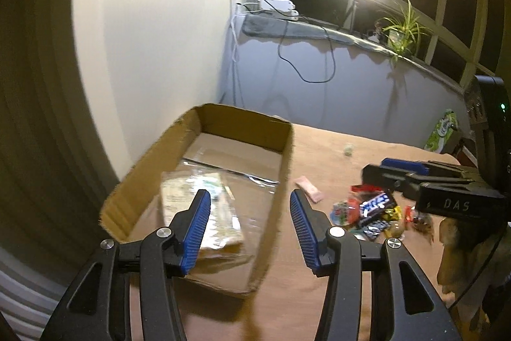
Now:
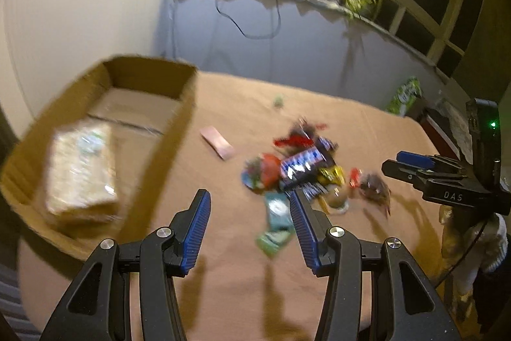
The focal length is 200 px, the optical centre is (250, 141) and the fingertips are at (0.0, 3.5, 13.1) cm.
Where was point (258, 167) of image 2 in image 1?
[344, 209]
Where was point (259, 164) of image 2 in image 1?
[344, 207]
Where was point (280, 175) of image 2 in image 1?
[359, 215]
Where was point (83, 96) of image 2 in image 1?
[178, 140]
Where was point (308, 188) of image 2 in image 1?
[378, 224]
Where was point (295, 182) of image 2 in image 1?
[369, 219]
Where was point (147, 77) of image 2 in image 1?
[241, 126]
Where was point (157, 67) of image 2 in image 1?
[249, 118]
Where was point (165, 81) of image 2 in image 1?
[258, 131]
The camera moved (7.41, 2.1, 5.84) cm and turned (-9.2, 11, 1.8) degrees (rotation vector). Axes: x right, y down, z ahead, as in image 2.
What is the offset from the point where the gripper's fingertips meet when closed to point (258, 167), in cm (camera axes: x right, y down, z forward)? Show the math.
Match in image 1: (344, 209)
Lens distortion: too large to triangulate
Estimated depth ≈ 21.7 cm
Right of the camera = (x - centre x) × depth / focal length = (258 - 250) × 21.7 / 200 = 0.9 cm
Down from the camera = (y - centre y) × depth / focal length = (167 - 141) × 21.7 / 200 = 2.8 cm
Offset = (right, down, depth) - fingertips = (0.9, 2.8, 21.7) - (0.0, 3.5, 13.1) = (0.9, -0.7, 8.6) cm
Between the fingers? no
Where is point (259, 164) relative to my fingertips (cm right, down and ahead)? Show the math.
Match in image 1: (344, 207)
Lens distortion: too large to triangulate
Estimated depth ≈ 21.8 cm
Right of the camera = (x - centre x) × depth / focal length = (259 - 250) × 21.8 / 200 = 1.0 cm
Down from the camera = (y - centre y) × depth / focal length = (164 - 141) × 21.8 / 200 = 2.5 cm
Offset = (right, down, depth) - fingertips = (1.0, 2.5, 21.8) - (0.0, 3.5, 13.1) = (1.0, -1.0, 8.7) cm
Between the fingers? no
